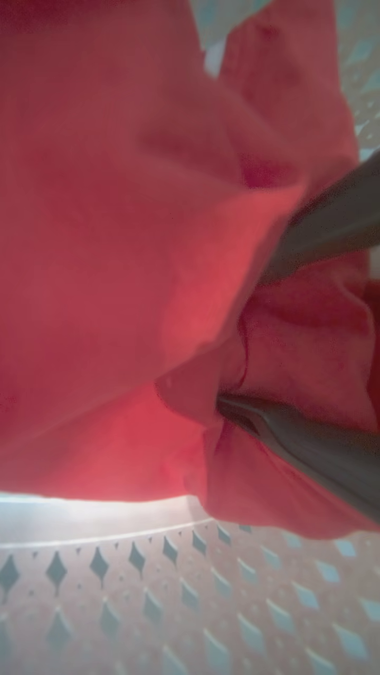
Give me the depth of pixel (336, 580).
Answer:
~8.2 centimetres.
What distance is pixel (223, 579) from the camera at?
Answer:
~7.6 centimetres.
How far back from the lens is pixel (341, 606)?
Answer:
~7.3 centimetres.
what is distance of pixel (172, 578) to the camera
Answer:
~7.2 centimetres.
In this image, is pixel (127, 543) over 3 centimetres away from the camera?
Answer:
Yes.
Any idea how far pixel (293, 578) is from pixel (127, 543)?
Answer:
~5.5 centimetres.
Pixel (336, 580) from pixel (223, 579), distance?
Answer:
~4.0 centimetres.
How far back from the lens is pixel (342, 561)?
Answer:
~8.9 centimetres.
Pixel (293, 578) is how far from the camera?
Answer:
~8.1 centimetres.
